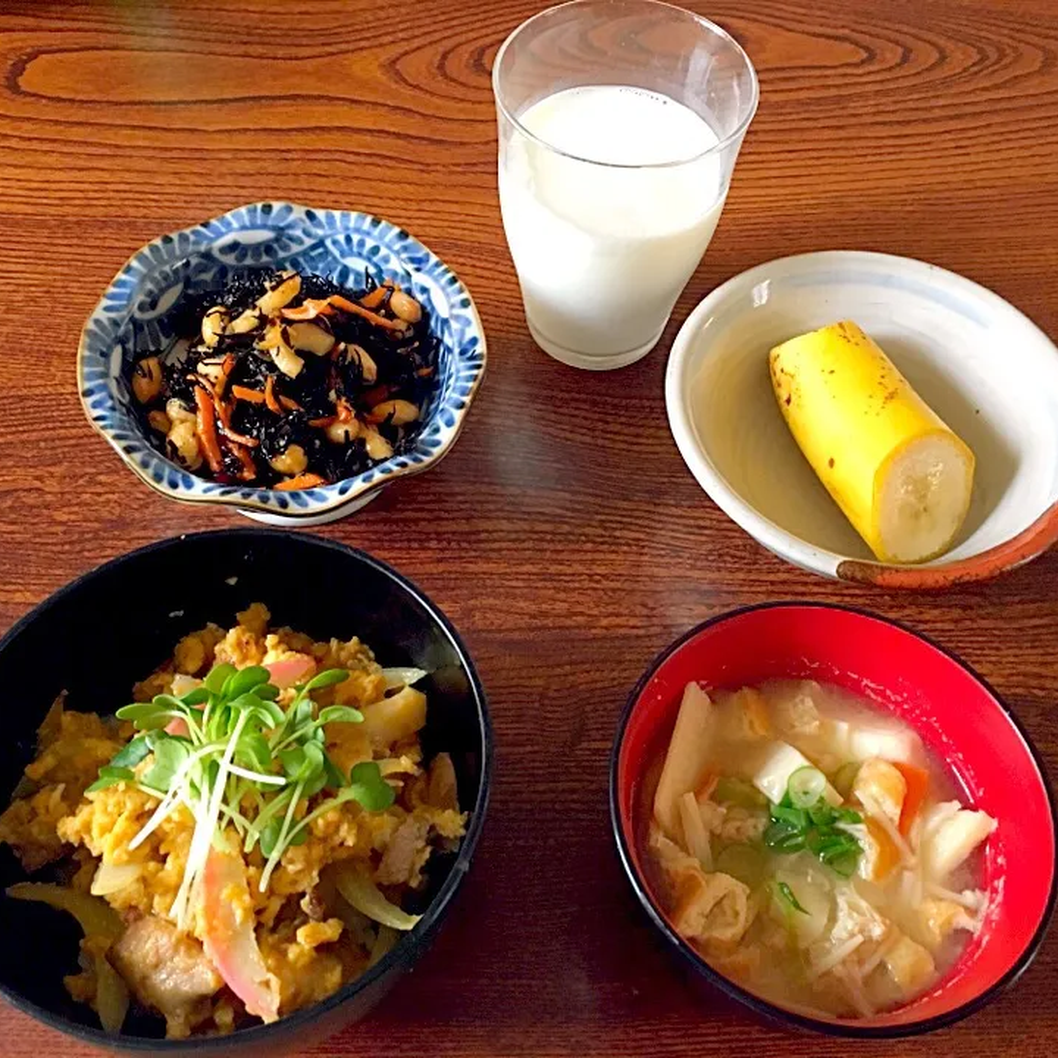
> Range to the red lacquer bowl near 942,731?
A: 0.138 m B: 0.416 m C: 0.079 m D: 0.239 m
B
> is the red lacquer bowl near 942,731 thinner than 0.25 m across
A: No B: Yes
B
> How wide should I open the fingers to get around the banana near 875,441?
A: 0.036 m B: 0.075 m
A
